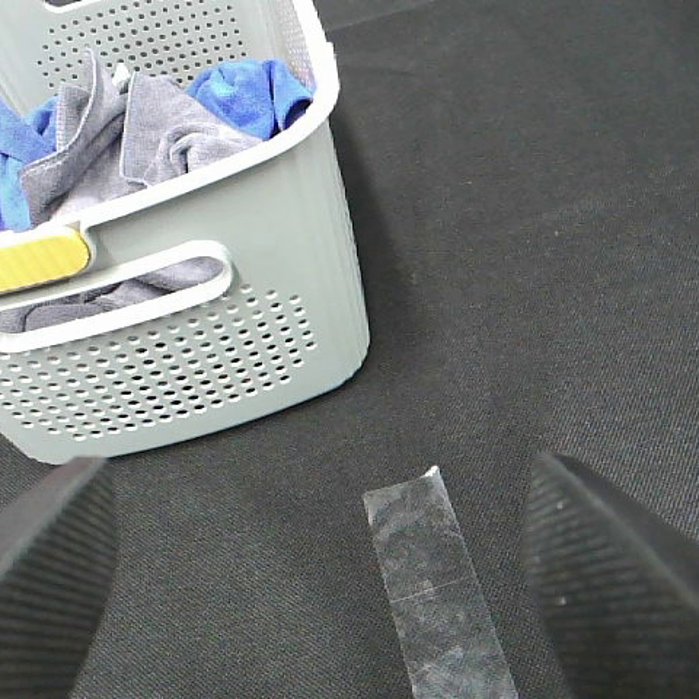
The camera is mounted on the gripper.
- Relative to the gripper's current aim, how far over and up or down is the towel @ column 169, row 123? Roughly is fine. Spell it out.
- Left nine centimetres, up two centimetres
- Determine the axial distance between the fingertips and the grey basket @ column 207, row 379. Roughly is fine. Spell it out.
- Twenty-five centimetres
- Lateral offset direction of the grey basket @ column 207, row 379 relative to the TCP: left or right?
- Left
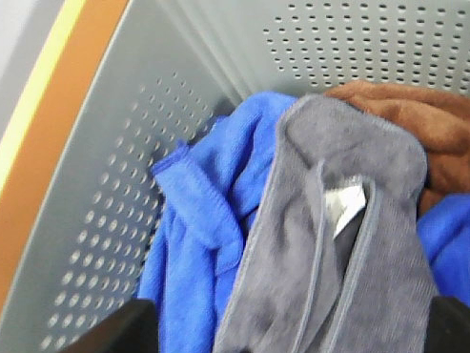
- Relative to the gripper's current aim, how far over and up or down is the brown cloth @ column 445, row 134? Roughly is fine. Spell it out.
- Right ten centimetres, up one centimetre
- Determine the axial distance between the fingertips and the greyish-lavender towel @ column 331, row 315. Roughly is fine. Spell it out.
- Nine centimetres
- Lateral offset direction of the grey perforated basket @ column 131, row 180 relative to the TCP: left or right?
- Left
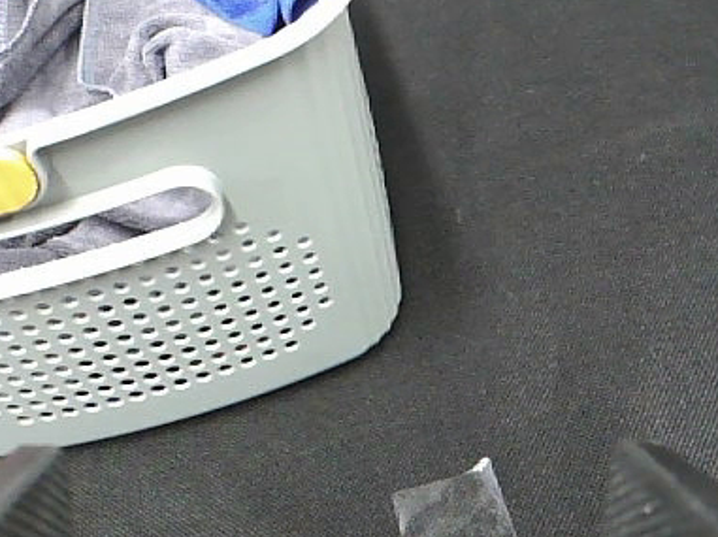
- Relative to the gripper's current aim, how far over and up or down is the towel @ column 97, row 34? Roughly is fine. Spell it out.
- Left eleven centimetres, up two centimetres
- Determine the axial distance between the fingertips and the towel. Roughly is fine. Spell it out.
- Thirty-seven centimetres
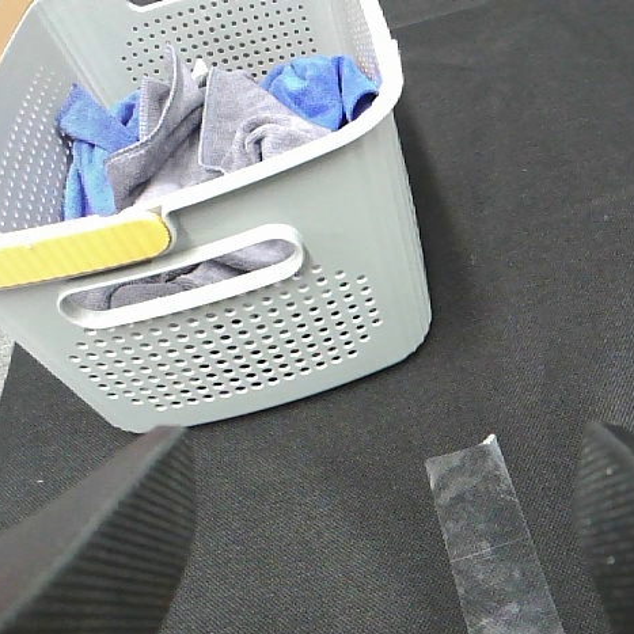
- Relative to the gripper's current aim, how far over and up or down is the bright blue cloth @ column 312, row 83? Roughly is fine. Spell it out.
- Left five centimetres, up four centimetres
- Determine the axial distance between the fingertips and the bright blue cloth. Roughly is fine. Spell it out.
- Forty-four centimetres
